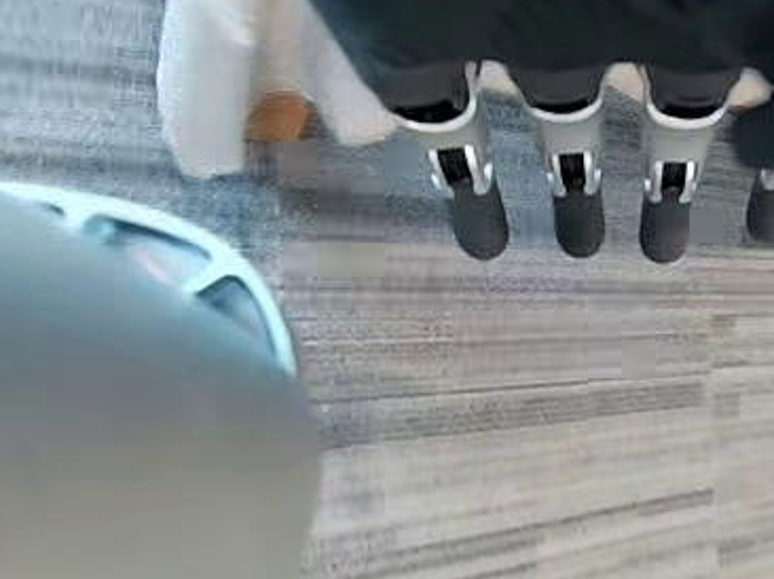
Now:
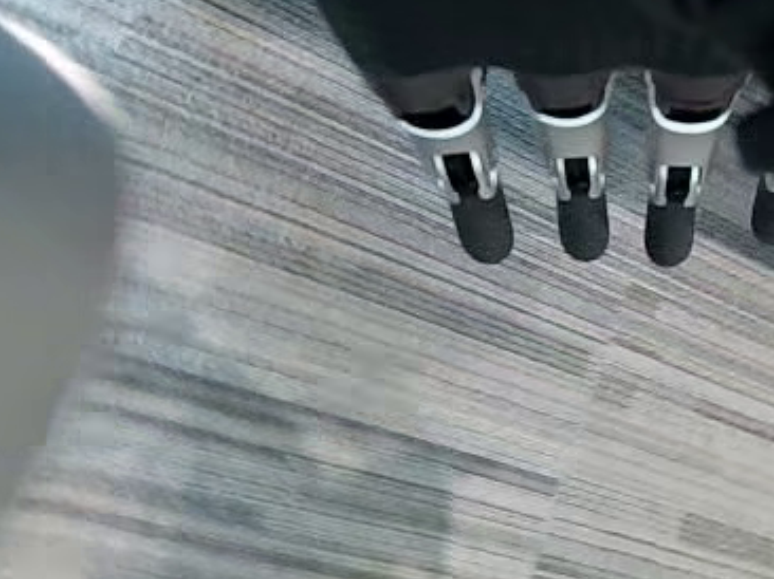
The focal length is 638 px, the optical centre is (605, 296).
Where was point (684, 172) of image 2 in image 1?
on the gripper
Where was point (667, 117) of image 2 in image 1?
on the gripper
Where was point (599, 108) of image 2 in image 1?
on the gripper
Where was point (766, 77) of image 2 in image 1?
on the gripper
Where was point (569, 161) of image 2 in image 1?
on the gripper
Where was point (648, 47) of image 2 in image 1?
on the gripper
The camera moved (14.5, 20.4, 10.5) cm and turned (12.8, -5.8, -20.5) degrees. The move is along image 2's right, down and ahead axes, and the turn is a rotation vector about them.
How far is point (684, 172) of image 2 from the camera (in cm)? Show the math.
Match in image 1: it moves with the camera, so can't triangulate
Depth by eye: about 16.1 cm
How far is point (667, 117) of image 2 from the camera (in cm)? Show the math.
Match in image 1: it moves with the camera, so can't triangulate
Depth by eye: about 14.0 cm
